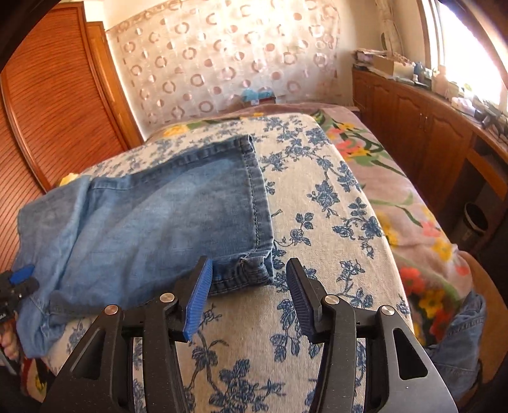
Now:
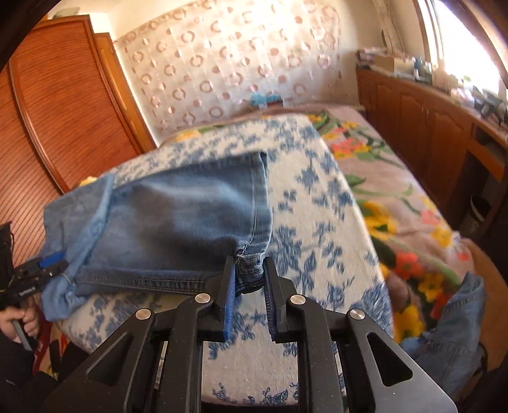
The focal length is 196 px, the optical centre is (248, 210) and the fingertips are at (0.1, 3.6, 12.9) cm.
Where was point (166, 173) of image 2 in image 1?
[148, 174]
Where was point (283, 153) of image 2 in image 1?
[290, 160]
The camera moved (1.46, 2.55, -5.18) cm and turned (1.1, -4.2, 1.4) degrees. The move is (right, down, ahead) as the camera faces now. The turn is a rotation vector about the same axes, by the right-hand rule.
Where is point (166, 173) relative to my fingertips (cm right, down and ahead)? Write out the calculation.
Match in image 1: (148, 174)
Lens distortion: too large to triangulate
Estimated depth ≈ 29.8 cm
Right of the camera ≈ -13.4 cm
Down from the camera ≈ -6.1 cm
From the fingertips = (right, down, depth) - fingertips = (-13.4, -6.1, 29.8) - (0.1, 3.6, 12.9) = (-13.5, -9.7, 16.9) cm
Between the fingers? no
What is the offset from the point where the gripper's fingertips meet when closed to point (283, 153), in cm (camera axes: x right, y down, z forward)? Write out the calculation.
Match in image 1: (290, 160)
Lens distortion: small
Corrected for the turn = (290, 160) rotated by (-1.1, 4.2, -1.4) degrees = (304, 162)
Disparity in x = 304 - 283 = 21 px
Pixels from centre = 304 - 248 = 56 px
Depth = (focal length * move right - pixels from centre * move ahead) / disparity = (196 * 1.46 - 56 * (-5.18)) / 21 = (286.16 - (-290.08)) / 21 = 576.24 / 21 = 27.4 cm
Right of the camera ≈ 5.1 cm
Down from the camera ≈ -8.3 cm
From the fingertips = (right, down, depth) - fingertips = (5.1, -8.3, 27.4) - (0.1, 3.6, 12.9) = (5.0, -11.9, 14.5) cm
Between the fingers? no
